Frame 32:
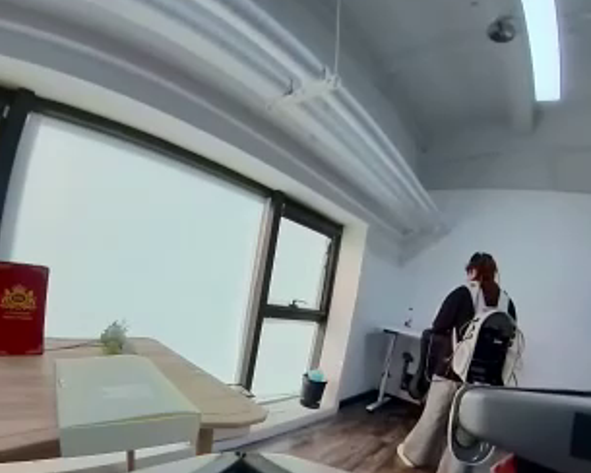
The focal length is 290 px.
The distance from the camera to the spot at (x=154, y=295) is 5.0 feet.
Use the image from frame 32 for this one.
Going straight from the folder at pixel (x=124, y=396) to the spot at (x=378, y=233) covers 9.2 feet.
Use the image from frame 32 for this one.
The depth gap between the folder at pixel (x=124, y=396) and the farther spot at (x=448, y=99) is 8.4 feet.
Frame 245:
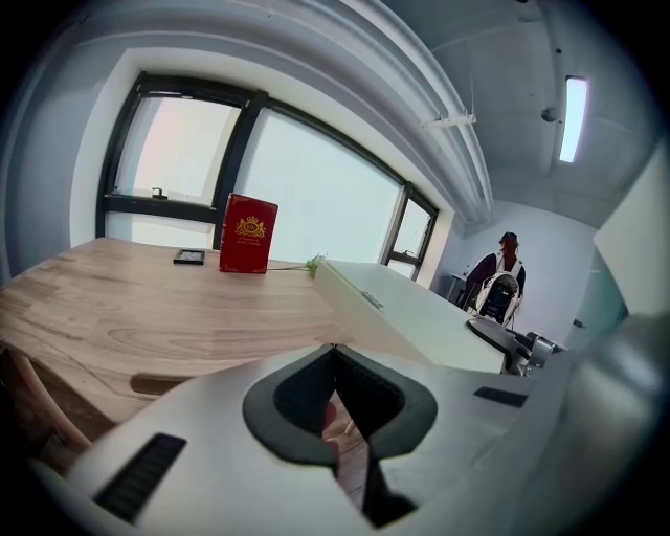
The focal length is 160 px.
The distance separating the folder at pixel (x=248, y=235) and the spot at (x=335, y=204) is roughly 3.3 feet.
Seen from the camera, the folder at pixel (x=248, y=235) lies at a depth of 1.7 feet.
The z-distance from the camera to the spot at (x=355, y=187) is 4.5 feet.
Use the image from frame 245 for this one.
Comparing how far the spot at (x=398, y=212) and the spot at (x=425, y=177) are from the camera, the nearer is the spot at (x=425, y=177).
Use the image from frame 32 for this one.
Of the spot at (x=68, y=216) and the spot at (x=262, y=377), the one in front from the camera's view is the spot at (x=68, y=216).
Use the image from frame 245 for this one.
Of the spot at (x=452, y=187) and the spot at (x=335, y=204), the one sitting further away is the spot at (x=452, y=187).
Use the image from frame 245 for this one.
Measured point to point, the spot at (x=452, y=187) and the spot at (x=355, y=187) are 4.7 feet apart.
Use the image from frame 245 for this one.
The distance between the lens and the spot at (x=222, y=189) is 2.6 feet.
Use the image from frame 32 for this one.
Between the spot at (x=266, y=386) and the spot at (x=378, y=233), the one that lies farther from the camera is the spot at (x=378, y=233).
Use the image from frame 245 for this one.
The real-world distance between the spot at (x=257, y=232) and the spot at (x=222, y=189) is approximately 2.0 feet.
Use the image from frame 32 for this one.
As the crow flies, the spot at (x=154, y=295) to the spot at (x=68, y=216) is 2.1 feet.
